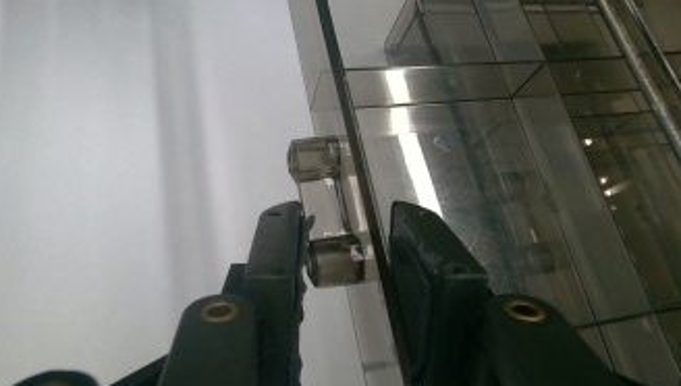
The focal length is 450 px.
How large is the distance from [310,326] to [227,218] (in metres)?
0.054

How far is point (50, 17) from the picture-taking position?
196 millimetres

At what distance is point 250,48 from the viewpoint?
0.218 m

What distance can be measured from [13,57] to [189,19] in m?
0.078

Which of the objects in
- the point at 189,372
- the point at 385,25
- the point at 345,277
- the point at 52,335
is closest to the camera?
the point at 189,372

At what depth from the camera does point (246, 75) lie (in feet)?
0.693

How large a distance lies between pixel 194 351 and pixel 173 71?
0.173 meters

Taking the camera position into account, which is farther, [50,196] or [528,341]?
[50,196]

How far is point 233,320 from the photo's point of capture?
6.5cm

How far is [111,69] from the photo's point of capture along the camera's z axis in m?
0.194

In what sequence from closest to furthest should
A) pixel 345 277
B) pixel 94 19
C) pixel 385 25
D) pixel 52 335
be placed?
pixel 345 277 < pixel 52 335 < pixel 94 19 < pixel 385 25

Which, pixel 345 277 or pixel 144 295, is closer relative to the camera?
pixel 345 277

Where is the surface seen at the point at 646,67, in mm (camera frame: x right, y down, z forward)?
(75, -31, 118)

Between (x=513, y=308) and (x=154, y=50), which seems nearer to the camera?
(x=513, y=308)

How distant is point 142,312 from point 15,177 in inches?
2.87

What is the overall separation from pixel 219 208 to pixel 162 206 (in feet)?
0.072

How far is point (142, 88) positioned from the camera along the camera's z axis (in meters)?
0.194

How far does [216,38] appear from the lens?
0.216m

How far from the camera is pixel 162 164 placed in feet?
0.599

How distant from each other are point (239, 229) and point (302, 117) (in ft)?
0.205

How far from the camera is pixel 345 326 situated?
176 mm

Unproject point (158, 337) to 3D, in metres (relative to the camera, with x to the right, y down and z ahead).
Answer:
(-0.065, 0.052, 0.155)

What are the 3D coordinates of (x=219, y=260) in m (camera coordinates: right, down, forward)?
(-0.048, 0.026, 0.173)
